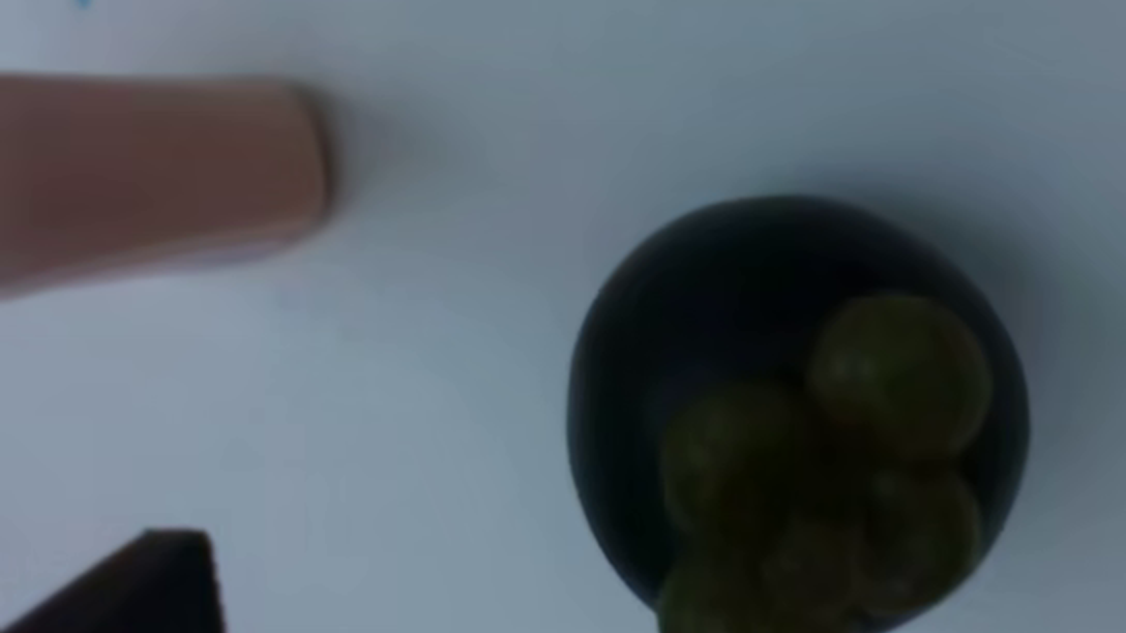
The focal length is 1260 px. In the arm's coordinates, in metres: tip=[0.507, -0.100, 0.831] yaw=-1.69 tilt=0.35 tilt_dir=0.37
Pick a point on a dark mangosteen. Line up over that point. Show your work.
Dark mangosteen: pixel (797, 425)
Going straight down, the gripper lands at: (718, 508)
Gap right in the picture ≈ 0.009 m
Gap up in the picture ≈ 0.008 m
Picture right, in the arm's axes = (cos(yaw), sin(yaw)) = (cos(-1.69), sin(-1.69)) = (-0.119, -0.993)
Picture up, in the arm's axes = (-sin(yaw), cos(yaw)) = (0.993, -0.119)
Move = gap right × picture right + gap up × picture up = 0.009 × (-0.119, -0.993) + 0.008 × (0.993, -0.119) = (0.007, -0.010) m
Target = tip + move = (0.507, -0.100) + (0.007, -0.010) = (0.514, -0.110) m
Distance to move = √(0.007² + (-0.010)²) = 0.012 m
Lined up already (within 0.02 m)? 0.012 < 0.02, so yes
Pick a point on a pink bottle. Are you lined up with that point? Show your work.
Pink bottle: pixel (156, 176)
Going straight down, the gripper lands at: (718, 508)
Gap right in the picture ≈ -0.076 m
Gap up in the picture ≈ 0.036 m
Picture right, in the arm's axes = (cos(yaw), sin(yaw)) = (cos(-1.69), sin(-1.69)) = (-0.119, -0.993)
Picture up, in the arm's axes = (-sin(yaw), cos(yaw)) = (0.993, -0.119)
Move = gap right × picture right + gap up × picture up = -0.076 × (-0.119, -0.993) + 0.036 × (0.993, -0.119) = (0.045, 0.071) m
Target = tip + move = (0.507, -0.100) + (0.045, 0.071) = (0.552, -0.029) m
Distance to move = √(0.045² + 0.071²) = 0.084 m
Lined up (within 0.02 m)? 0.084 ≥ 0.02, so no
